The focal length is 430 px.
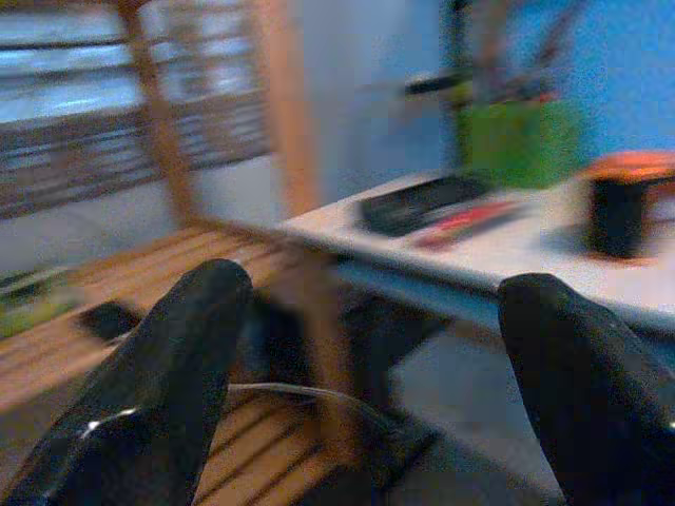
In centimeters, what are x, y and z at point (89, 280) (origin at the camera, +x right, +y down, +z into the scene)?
(-48.6, 5.6, 82.2)

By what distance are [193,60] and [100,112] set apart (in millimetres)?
231

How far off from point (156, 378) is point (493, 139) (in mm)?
865

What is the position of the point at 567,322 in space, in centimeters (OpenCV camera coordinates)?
(3.9, 1.2, 7.4)

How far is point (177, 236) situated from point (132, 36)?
1.434 feet

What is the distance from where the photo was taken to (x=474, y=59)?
84.7cm

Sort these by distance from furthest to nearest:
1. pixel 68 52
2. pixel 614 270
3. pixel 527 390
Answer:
pixel 68 52 > pixel 614 270 > pixel 527 390

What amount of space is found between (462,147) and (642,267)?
50.6 centimetres

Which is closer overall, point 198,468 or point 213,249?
point 198,468

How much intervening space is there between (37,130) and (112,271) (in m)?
0.318

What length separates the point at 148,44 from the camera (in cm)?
91.5

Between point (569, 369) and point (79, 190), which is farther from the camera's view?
point (79, 190)

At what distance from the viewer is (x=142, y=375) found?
0.061 m

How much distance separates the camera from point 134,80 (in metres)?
0.916

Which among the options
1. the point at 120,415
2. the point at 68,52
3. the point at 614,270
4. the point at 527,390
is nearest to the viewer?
the point at 120,415

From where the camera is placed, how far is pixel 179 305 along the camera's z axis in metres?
0.076

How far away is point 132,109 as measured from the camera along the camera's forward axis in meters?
0.923

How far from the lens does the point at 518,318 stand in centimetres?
9.3

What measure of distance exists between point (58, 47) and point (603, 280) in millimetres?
1021

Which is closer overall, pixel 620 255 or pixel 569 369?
pixel 569 369

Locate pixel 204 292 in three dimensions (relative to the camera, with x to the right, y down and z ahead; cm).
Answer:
(-2.6, 0.8, 8.1)

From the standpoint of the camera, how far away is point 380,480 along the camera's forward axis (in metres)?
0.940

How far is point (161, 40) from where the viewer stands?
92.6cm
